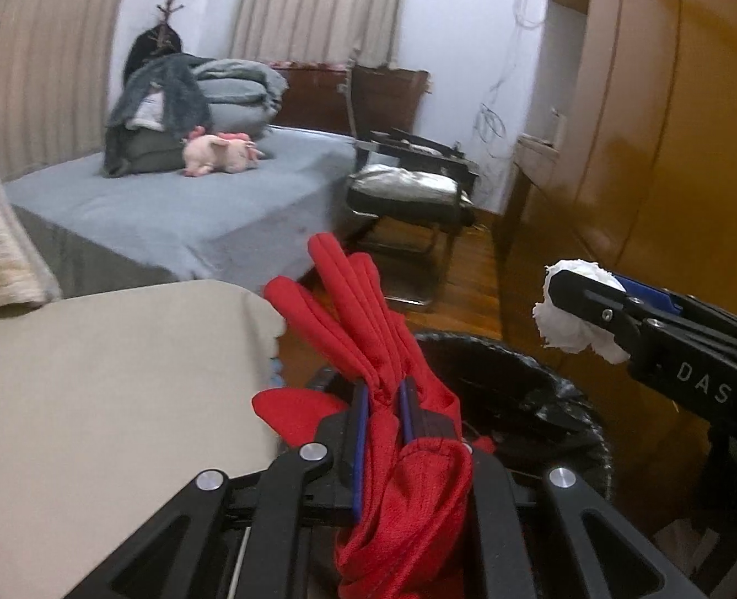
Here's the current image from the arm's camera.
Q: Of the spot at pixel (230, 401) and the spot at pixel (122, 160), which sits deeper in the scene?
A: the spot at pixel (122, 160)
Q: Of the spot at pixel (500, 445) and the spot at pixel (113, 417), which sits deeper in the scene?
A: the spot at pixel (500, 445)
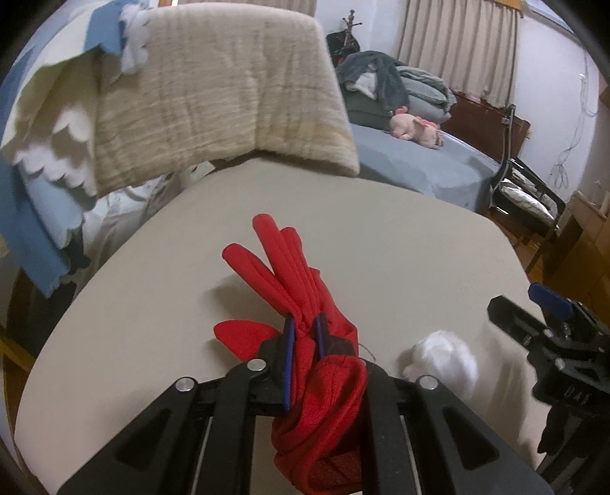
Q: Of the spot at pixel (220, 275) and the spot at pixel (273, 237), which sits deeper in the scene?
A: the spot at pixel (220, 275)
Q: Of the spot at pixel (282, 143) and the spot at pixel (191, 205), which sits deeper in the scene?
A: the spot at pixel (282, 143)
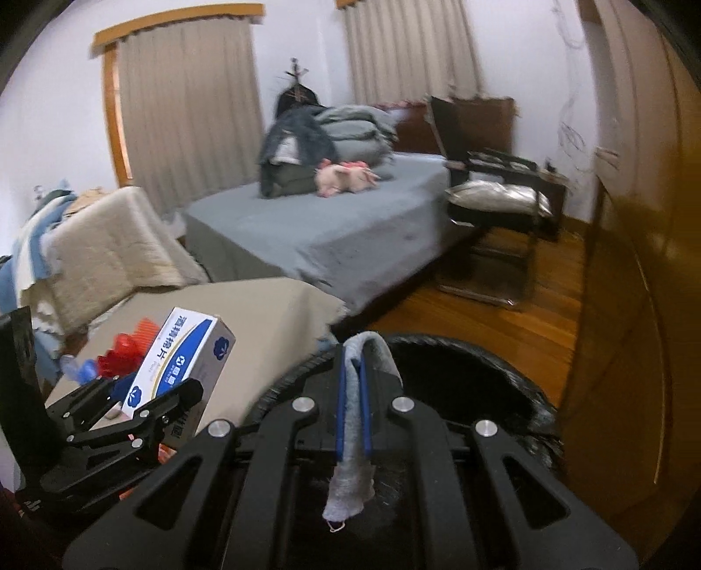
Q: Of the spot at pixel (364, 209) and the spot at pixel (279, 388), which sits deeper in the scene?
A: the spot at pixel (364, 209)
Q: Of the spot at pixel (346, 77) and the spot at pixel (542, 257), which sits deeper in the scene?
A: the spot at pixel (346, 77)
